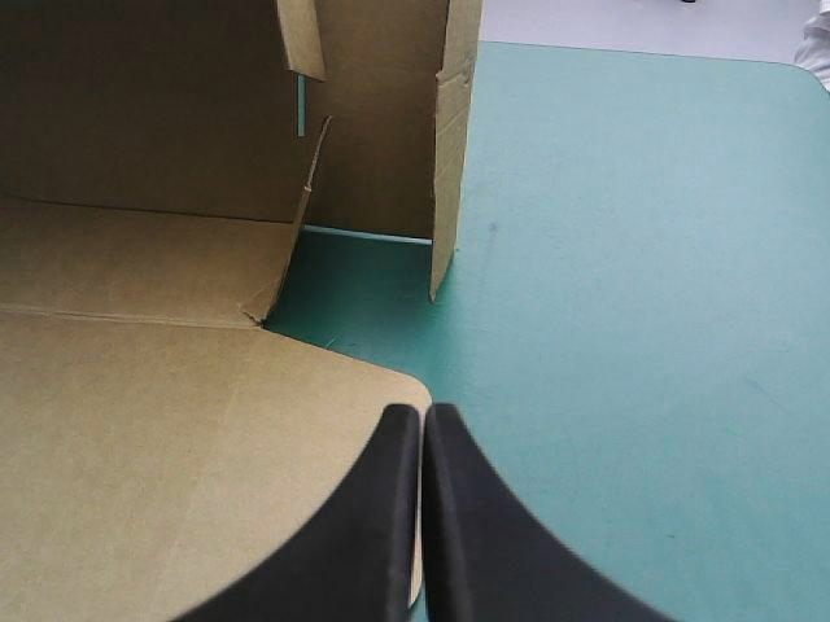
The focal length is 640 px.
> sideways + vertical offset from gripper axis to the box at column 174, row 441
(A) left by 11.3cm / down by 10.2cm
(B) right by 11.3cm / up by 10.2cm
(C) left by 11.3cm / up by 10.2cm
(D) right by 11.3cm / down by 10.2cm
A
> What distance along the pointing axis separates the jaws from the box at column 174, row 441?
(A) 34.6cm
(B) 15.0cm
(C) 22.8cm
B
